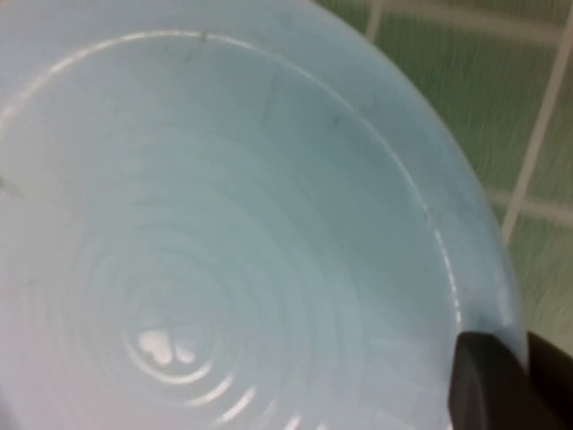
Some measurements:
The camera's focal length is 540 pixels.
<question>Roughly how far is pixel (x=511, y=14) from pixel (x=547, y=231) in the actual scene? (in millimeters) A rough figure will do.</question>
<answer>65mm</answer>
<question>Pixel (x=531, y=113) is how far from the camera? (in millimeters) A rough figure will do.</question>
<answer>162mm</answer>
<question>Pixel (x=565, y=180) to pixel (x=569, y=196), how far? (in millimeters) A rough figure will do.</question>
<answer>5mm</answer>
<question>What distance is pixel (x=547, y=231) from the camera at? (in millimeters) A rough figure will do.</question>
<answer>165mm</answer>
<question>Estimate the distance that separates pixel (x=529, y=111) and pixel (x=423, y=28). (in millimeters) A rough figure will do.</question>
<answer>40mm</answer>
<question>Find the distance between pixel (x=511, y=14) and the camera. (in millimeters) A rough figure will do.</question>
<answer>160mm</answer>
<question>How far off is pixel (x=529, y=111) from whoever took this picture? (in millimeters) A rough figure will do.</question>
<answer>162mm</answer>
